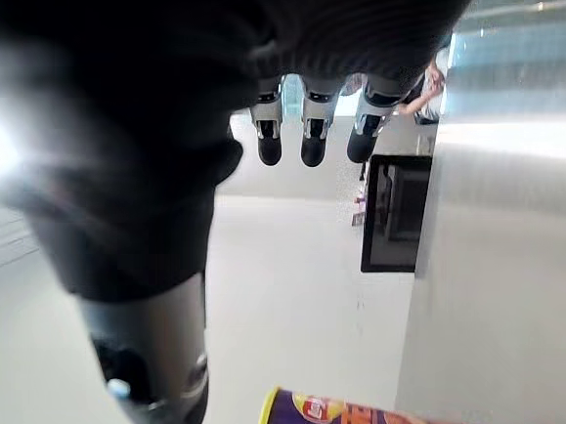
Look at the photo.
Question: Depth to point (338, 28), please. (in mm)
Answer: approx. 67 millimetres

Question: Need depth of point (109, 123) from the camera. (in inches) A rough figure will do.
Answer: approx. 2 inches

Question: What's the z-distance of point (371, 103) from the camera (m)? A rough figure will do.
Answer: approx. 0.14 metres

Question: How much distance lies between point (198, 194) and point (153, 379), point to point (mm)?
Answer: approx. 49 millimetres

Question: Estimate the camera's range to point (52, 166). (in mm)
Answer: approx. 49 millimetres

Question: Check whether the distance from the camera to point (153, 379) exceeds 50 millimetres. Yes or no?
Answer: yes

